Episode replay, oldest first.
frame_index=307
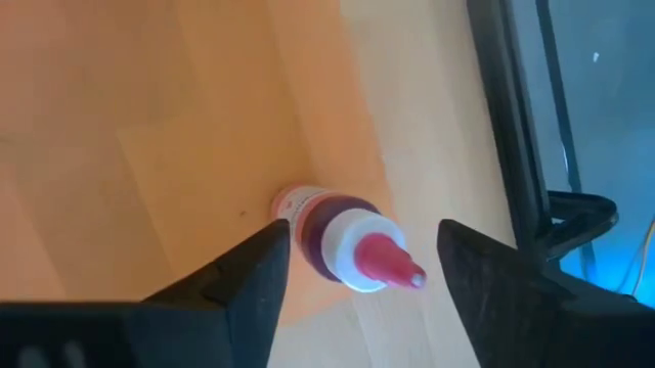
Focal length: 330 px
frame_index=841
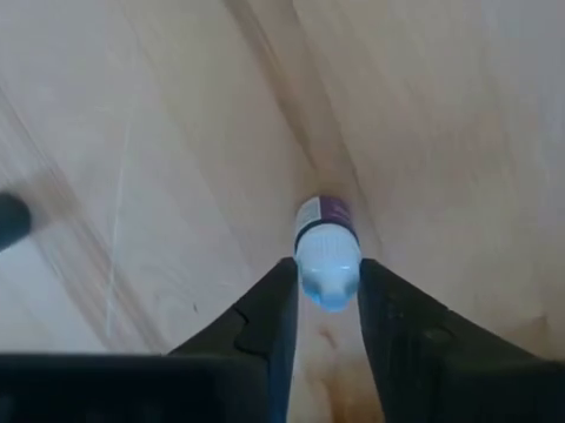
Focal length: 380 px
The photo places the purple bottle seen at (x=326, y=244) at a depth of 9.7 cm.
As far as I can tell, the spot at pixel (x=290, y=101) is 11.8 cm from the camera.
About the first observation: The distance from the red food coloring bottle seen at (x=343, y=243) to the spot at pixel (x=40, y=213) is 15.0 cm.
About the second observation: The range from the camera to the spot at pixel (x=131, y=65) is 11.8 cm.
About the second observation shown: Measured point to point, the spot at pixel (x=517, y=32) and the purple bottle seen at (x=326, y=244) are 8.1 cm apart.
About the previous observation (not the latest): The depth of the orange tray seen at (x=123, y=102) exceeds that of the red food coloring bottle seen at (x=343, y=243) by 5.2 cm.
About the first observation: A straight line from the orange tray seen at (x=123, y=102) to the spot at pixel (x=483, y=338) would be 18.4 cm long.
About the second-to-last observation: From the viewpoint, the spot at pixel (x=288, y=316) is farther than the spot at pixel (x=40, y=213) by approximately 4.9 cm.
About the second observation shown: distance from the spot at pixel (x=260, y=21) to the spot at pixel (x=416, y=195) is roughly 7.2 cm
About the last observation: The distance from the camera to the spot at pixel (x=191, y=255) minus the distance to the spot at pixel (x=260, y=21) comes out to 2.8 cm.
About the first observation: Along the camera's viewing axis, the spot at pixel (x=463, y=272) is 8.5 cm out.
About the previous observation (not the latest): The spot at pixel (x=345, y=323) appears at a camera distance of 22.3 cm.
